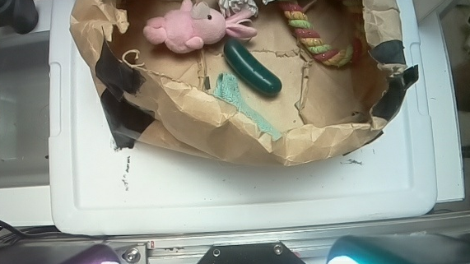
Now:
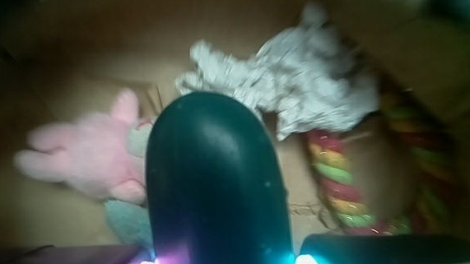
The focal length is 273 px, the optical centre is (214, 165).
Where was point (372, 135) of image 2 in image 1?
[319, 2]
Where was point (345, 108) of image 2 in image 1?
out of view
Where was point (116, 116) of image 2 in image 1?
[182, 10]
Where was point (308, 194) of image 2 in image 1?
[291, 45]
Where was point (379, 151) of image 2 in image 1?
[325, 10]
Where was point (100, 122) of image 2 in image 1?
[177, 12]
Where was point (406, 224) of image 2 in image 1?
[350, 46]
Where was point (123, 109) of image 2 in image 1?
[185, 7]
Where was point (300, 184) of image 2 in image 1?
[284, 37]
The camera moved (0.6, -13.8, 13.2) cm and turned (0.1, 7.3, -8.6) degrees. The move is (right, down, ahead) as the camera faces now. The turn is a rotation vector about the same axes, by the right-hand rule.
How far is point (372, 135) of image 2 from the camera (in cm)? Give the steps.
In image 1: (319, 2)
Lens distortion: too large to triangulate
Depth by eye ≈ 15.8 cm
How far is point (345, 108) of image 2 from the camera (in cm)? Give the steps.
In image 1: out of view, so can't triangulate
Depth by eye ≈ 12.9 cm
